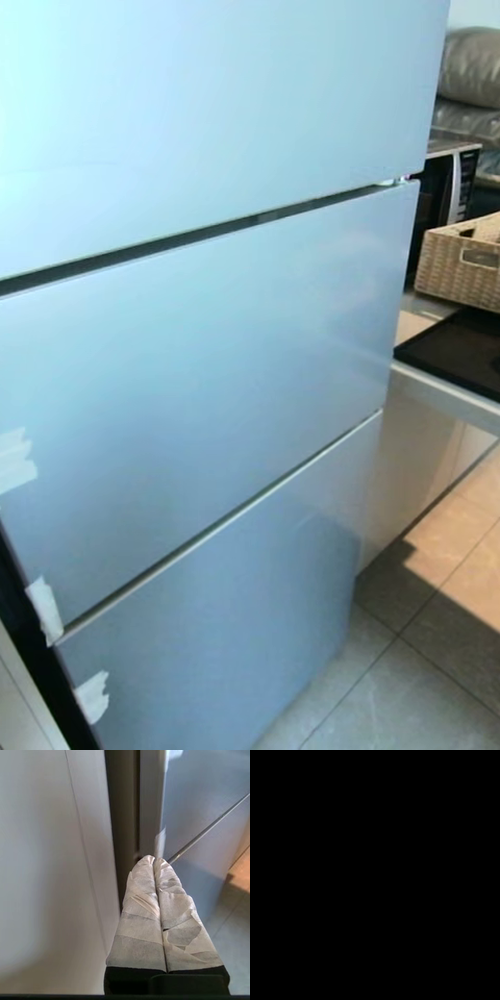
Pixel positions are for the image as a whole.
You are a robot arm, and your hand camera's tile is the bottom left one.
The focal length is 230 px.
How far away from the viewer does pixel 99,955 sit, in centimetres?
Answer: Approximately 64.5 cm.
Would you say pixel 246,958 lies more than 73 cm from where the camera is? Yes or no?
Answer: Yes.
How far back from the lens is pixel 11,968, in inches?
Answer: Approximately 15.7 in.
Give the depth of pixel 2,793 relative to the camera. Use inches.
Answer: Approximately 10.3 in.
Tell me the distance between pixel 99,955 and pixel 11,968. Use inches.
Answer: Approximately 11.2 in.
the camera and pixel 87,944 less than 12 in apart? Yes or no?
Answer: No.
